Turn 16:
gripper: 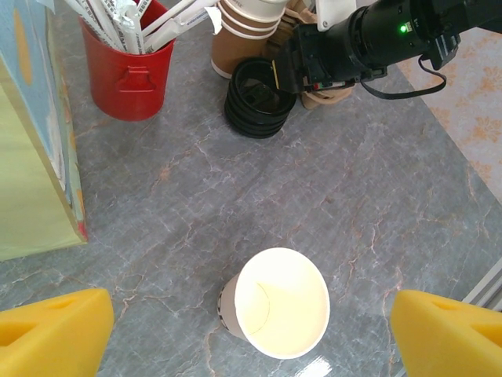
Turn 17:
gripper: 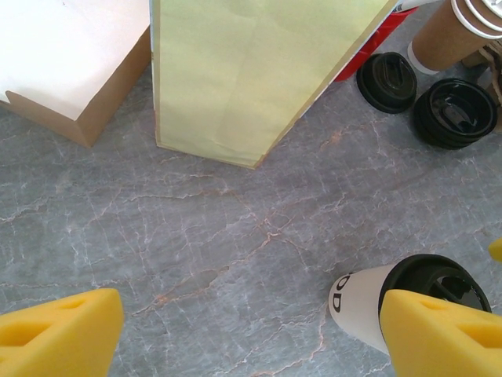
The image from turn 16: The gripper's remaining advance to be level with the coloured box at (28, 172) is 3.4 inches.
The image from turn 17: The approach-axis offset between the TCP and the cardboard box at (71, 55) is 9.9 inches.
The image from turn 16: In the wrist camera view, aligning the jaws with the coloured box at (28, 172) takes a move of 4.9 inches left and 0.2 inches up.
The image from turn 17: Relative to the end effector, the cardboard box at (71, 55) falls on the left.
